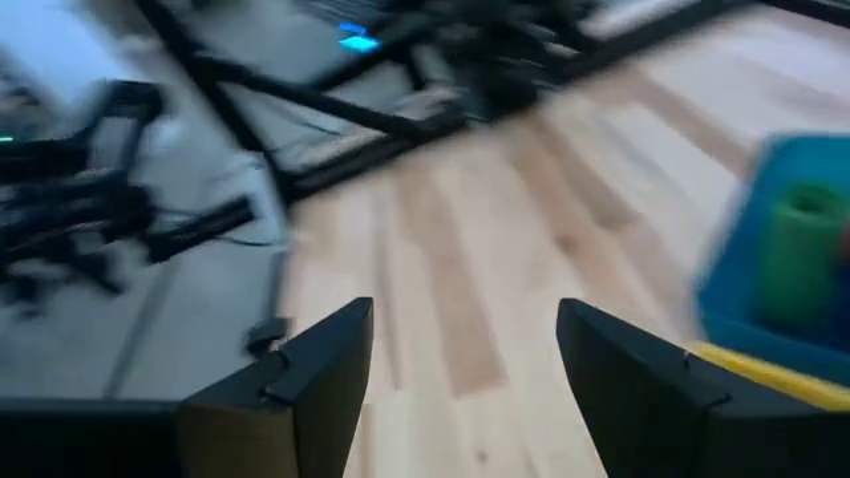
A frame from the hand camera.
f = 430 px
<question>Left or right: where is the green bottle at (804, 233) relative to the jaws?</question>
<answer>Right</answer>
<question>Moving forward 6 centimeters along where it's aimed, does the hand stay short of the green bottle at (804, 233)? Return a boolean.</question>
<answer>True</answer>
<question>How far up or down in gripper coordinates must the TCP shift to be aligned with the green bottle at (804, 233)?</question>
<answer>Down by 2.3 centimeters</answer>
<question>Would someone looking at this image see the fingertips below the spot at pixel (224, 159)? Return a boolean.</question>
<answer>True</answer>
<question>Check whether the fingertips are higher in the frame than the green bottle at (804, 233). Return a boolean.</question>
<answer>False</answer>
